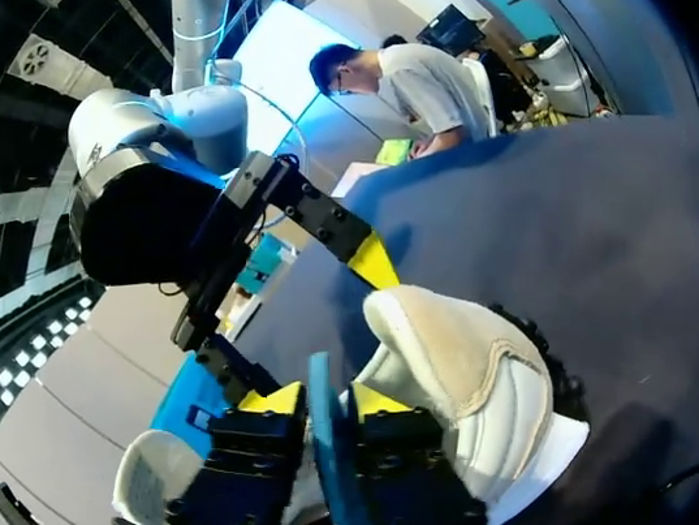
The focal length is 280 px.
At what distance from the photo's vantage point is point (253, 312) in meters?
1.677

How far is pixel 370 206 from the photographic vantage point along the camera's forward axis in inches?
24.32

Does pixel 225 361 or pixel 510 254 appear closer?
pixel 225 361

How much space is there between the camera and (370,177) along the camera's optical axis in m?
0.799

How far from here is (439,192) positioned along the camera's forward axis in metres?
0.379

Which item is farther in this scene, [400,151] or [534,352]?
[400,151]

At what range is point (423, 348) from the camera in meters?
0.067

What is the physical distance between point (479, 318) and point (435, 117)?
0.832 meters

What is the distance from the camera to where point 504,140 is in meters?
0.305

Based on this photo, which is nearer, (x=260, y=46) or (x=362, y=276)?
(x=362, y=276)

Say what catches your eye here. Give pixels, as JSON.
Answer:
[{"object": "insole", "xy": [327, 443]}]

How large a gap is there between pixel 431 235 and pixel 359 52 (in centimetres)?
86.4

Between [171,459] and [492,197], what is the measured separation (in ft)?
1.118

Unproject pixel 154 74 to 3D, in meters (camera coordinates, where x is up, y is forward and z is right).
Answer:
(3.571, 3.203, -3.453)

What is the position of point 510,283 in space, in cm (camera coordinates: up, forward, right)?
(-1.4, 18.7, 12.5)

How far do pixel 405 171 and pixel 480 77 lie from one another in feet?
1.708

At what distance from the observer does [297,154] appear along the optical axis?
6.170 feet

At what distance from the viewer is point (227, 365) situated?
0.456ft
